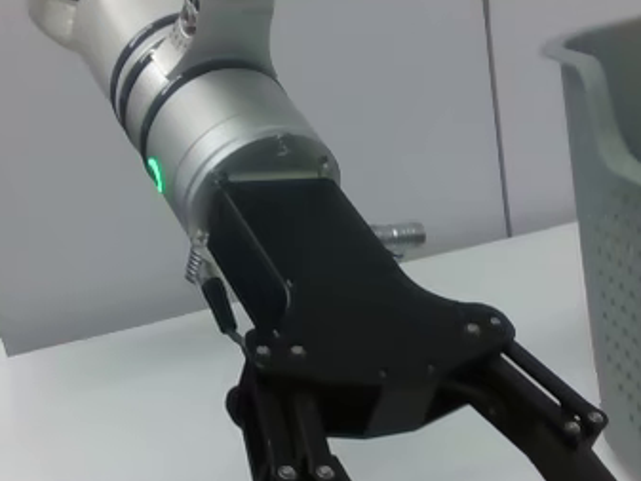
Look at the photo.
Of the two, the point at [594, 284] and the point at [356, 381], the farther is the point at [594, 284].
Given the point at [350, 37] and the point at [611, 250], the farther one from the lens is the point at [350, 37].
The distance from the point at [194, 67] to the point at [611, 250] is 7.1 inches.
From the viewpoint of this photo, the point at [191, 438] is 25.0 inches away.
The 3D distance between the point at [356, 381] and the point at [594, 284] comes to 7.0 inches.
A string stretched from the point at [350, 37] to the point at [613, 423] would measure 15.3 inches.
